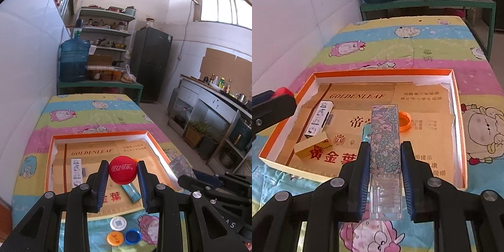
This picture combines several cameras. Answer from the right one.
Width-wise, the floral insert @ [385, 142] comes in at 2 cm.
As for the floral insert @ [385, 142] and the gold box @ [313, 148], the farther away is the gold box.
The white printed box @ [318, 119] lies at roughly 30 cm from the camera.
